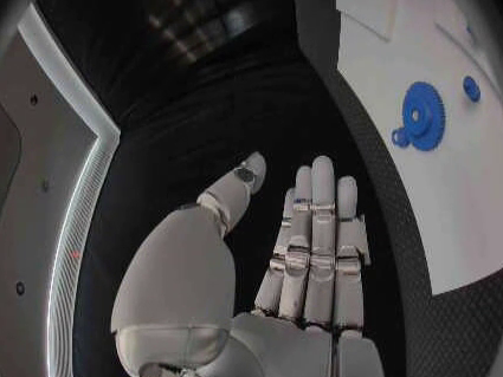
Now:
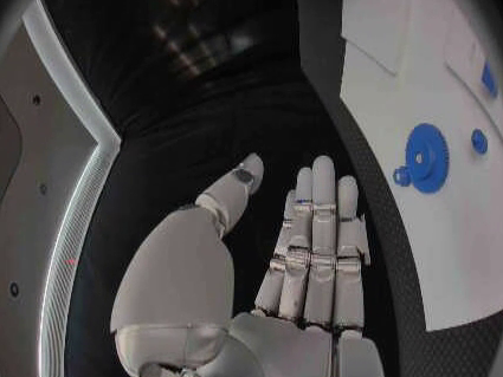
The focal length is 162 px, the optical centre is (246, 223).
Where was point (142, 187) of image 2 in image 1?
[143, 176]
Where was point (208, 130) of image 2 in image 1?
[208, 115]
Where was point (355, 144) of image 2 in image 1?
[354, 115]
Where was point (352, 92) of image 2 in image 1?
[349, 65]
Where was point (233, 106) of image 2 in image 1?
[232, 90]
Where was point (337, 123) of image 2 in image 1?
[336, 96]
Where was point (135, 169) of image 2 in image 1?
[135, 160]
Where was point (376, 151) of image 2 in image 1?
[375, 118]
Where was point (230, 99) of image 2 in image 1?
[228, 84]
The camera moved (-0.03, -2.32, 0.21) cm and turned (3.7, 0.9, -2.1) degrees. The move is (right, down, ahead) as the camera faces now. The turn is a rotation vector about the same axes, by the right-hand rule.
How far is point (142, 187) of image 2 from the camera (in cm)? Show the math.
Same point in image 1: (143, 176)
Lens distortion: too large to triangulate
Depth by eye ≈ 92.9 cm
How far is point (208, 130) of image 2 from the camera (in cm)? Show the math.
Same point in image 1: (208, 115)
Lens distortion: too large to triangulate
Depth by eye ≈ 92.4 cm
